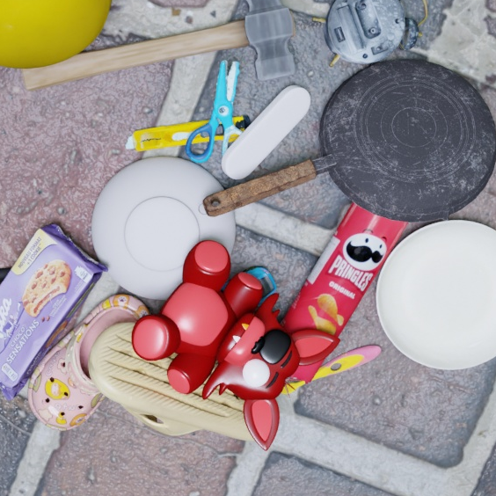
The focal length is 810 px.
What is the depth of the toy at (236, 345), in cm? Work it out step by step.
Opposite edges: (133, 326), (276, 434)
Actual span across the line of sight ≈ 20.0 cm
Span in pixels = √((276 - 133)² + (434 - 326)²) = 179 px
Depth = focal length × actual span / span in pixels = 810 × 20.0 / 179 = 90.5 cm
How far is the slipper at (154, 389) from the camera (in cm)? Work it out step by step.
Opposite edges: (98, 337), (248, 440)
Actual span across the line of sight ≈ 21.8 cm
Span in pixels = √((248 - 98)² + (440 - 337)²) = 182 px
Depth = focal length × actual span / span in pixels = 810 × 21.8 / 182 = 97.0 cm
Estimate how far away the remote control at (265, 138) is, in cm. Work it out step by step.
Opposite edges: (305, 89), (226, 175)
Actual span across the line of sight ≈ 13.8 cm
Span in pixels = √((305 - 226)² + (175 - 89)²) = 117 px
Depth = focal length × actual span / span in pixels = 810 × 13.8 / 117 = 95.5 cm
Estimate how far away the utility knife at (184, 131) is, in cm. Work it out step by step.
Opposite edges: (126, 142), (245, 129)
Actual span across the line of sight ≈ 14.4 cm
Span in pixels = √((245 - 126)² + (142 - 129)²) = 120 px
Depth = focal length × actual span / span in pixels = 810 × 14.4 / 120 = 97.2 cm
